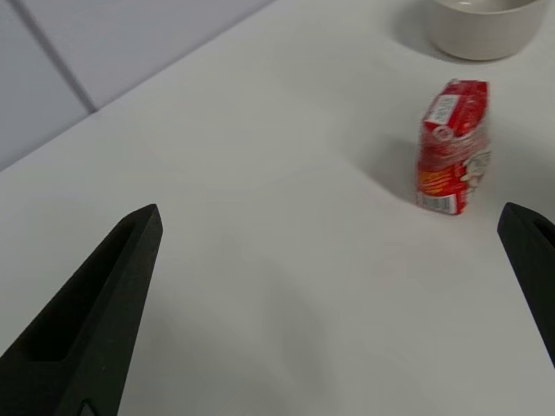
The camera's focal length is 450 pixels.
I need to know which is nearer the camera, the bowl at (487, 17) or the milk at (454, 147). milk
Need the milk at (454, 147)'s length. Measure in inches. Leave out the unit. 3.6
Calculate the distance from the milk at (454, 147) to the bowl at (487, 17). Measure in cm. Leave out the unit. 17.1
